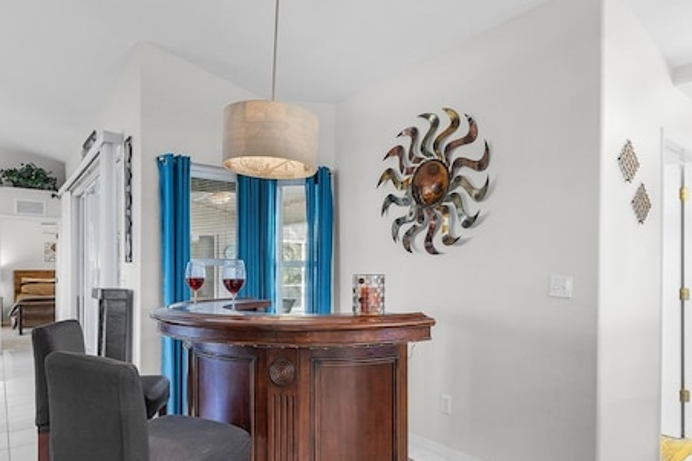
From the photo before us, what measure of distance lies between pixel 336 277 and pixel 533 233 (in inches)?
79.9

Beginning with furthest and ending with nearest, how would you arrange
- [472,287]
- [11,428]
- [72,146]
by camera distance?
[72,146] → [11,428] → [472,287]

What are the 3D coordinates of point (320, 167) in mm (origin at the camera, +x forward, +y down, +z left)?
(4364, -541, 219)

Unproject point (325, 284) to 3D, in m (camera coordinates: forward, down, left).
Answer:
(4.27, 0.48, 0.18)

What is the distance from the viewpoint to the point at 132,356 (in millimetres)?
3612

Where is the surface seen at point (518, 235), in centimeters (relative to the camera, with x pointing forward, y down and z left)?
(292, 3, -103)

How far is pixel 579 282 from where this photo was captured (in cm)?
260

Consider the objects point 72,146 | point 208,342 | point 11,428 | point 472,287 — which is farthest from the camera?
point 72,146

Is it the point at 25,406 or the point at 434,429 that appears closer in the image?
the point at 434,429

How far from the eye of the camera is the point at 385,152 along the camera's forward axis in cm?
397

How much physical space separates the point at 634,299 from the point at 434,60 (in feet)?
6.81

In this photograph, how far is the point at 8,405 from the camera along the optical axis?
4.51 metres

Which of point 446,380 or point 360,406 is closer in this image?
point 360,406

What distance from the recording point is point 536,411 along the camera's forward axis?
2.75 metres

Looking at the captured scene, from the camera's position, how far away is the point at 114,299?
3.67 meters

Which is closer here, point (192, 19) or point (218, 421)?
point (218, 421)

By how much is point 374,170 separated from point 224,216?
130cm

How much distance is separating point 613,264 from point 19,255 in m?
11.8

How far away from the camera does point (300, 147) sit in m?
2.43

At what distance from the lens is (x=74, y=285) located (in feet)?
20.7

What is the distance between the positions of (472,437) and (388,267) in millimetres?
1396

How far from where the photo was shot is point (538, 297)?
110 inches

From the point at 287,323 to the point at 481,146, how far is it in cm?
200
